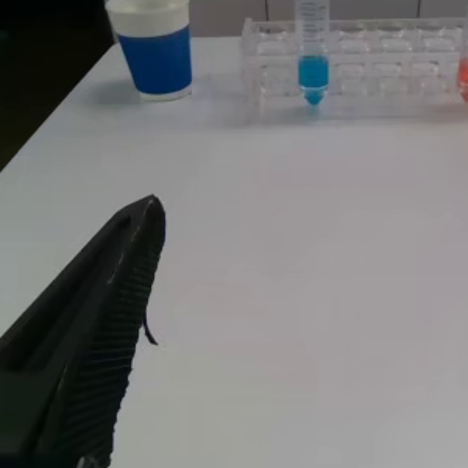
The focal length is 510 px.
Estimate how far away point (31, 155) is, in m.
0.441
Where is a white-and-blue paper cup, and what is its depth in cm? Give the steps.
Pixel: (158, 70)
Edges: (122, 46), (189, 43)
Apparent size = sqrt((189 - 122)^2 + (46 - 43)^2) = 67 px
Real size ≈ 6.3 cm
Distance from the camera = focal length * real size / apparent size = 510 * 6.3 / 67 = 48.0 cm
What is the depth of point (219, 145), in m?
0.444
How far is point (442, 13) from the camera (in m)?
1.291
